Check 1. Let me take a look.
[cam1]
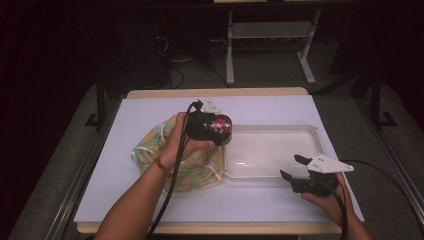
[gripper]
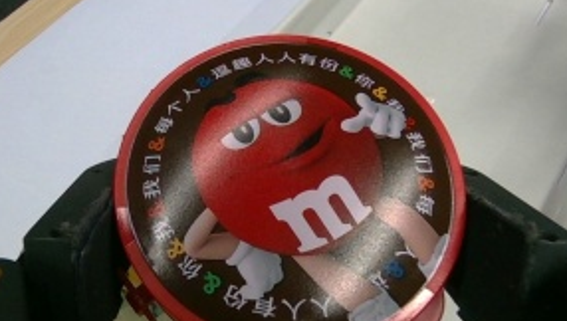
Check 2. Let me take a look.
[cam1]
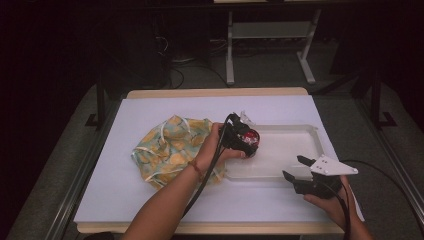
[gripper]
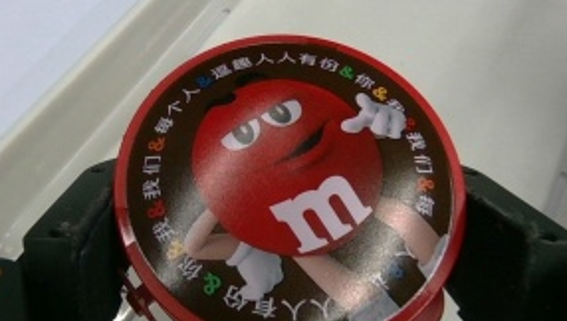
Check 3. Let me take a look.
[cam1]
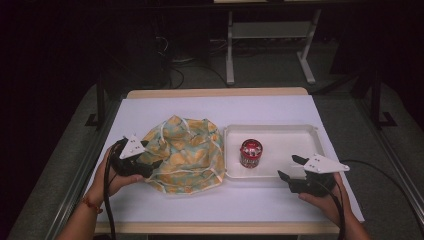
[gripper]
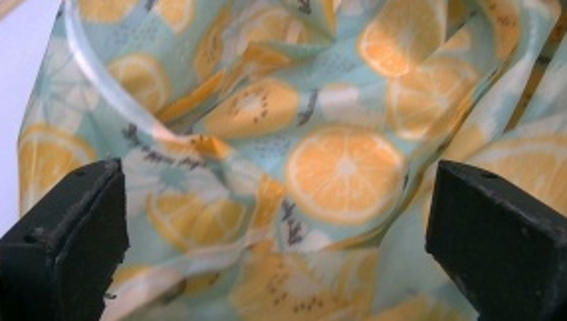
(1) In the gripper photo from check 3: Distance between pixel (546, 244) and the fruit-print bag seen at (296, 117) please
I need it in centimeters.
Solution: Around 13.8 centimetres, point to point.
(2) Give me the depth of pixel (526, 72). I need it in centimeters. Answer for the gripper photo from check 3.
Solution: That's 16.2 centimetres.
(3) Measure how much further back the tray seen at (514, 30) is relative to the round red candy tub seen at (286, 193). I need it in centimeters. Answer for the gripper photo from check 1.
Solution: It's 26.1 centimetres farther away.
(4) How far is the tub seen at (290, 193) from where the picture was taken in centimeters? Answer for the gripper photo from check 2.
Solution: It's about 6.9 centimetres away.
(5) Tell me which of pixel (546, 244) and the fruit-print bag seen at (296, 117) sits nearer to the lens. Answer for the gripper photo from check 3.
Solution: It's pixel (546, 244).
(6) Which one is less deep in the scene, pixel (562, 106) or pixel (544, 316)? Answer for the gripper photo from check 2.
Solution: Pixel (544, 316) is nearer the lens.
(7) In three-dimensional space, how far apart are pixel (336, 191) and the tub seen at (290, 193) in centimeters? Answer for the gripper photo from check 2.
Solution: 0.7 centimetres
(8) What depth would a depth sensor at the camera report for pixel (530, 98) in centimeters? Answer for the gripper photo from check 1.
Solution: 30.0 centimetres, roughly.
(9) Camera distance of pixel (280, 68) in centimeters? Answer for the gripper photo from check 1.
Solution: Maybe 7.8 centimetres.
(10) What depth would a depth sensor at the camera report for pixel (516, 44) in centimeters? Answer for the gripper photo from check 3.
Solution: It's about 17.5 centimetres away.
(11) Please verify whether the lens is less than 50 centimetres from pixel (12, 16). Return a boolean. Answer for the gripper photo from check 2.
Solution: True
